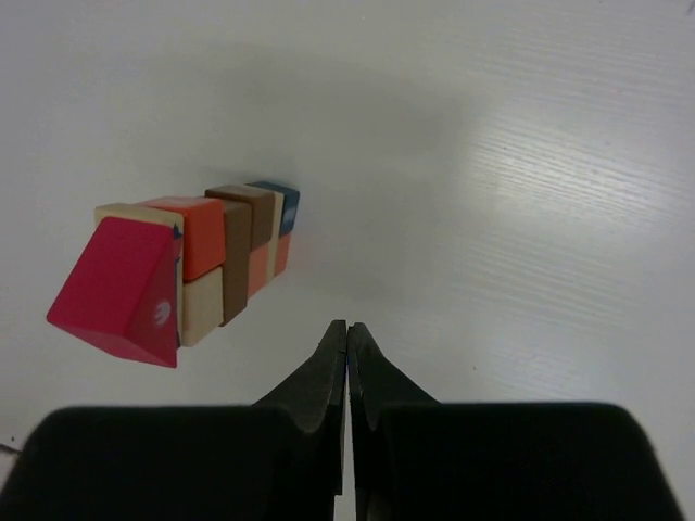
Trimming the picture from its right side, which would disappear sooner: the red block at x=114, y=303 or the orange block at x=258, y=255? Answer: The orange block.
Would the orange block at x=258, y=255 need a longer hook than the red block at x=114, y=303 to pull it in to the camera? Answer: Yes.
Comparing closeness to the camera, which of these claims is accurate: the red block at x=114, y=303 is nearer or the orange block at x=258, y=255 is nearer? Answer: The red block is nearer.
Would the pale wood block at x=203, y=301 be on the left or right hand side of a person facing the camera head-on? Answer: Right.
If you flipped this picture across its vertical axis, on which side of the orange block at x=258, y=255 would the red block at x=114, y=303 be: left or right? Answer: Right.
